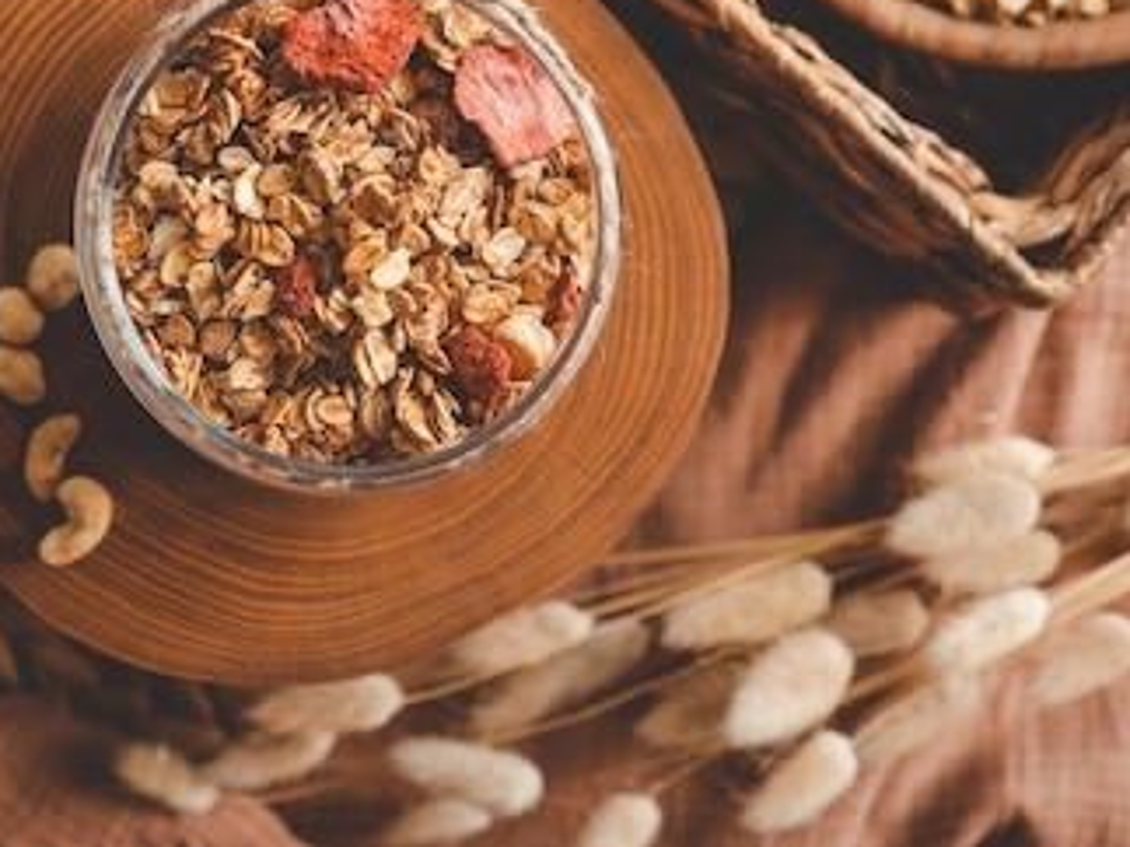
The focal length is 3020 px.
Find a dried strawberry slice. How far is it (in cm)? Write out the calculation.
Position in the image: (355, 40)
Edge pixels: (281, 57), (421, 19)
Span in the image = sqrt((421 - 281)^2 + (57 - 19)^2) = 145 px
Physical span ≈ 3.1 cm
Depth = focal length * physical span / span in the image = 3020 * 3.1 / 145 = 64.6 cm
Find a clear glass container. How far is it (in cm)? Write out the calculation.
Position in the image: (348, 218)
Edge pixels: (131, 386), (565, 57)
Span in the image = sqrt((565 - 131)^2 + (386 - 57)^2) = 545 px
Physical span ≈ 11.5 cm
Depth = focal length * physical span / span in the image = 3020 * 11.5 / 545 = 63.7 cm
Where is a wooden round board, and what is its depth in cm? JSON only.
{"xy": [180, 509], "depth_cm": 69.5}
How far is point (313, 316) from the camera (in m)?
0.638
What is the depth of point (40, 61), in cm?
70.7
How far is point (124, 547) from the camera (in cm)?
69.8
